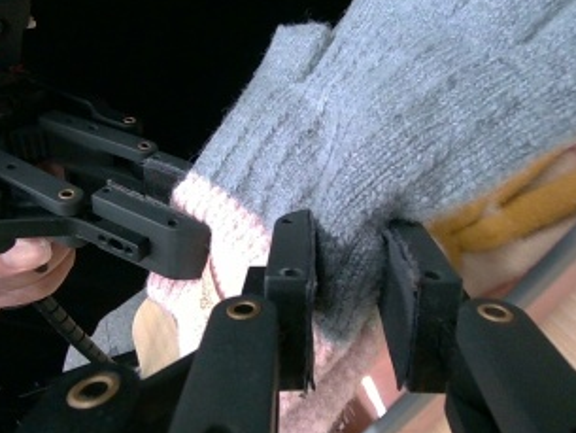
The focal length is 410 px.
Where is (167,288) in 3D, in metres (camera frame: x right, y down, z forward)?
(-0.048, 0.029, 0.165)

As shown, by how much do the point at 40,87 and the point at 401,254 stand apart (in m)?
0.17

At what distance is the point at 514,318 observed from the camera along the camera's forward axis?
6.4cm

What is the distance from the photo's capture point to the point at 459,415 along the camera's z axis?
6.3 cm

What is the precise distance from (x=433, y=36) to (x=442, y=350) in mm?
72

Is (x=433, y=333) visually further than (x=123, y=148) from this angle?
No

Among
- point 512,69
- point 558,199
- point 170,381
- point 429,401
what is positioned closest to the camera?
point 170,381

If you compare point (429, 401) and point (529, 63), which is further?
point (429, 401)

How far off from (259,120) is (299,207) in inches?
1.88

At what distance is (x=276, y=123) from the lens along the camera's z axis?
13.3 cm

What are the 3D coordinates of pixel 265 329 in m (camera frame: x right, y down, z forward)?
(-0.003, 0.017, 0.062)

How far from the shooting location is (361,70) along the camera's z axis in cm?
11.2

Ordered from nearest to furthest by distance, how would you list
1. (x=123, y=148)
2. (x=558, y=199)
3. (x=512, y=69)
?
(x=512, y=69)
(x=123, y=148)
(x=558, y=199)

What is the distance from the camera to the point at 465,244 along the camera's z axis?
0.681 feet

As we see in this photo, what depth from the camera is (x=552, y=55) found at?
0.262 feet

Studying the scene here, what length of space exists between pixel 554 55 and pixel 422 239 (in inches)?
1.78

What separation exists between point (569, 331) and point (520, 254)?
0.145 ft

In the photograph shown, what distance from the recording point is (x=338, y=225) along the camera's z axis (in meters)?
0.10

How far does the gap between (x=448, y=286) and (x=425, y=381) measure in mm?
19

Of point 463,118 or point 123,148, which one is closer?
point 463,118

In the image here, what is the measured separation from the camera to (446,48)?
0.307 feet

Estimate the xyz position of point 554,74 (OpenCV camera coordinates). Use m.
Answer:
(0.053, -0.028, 0.079)

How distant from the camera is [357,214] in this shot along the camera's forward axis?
93mm
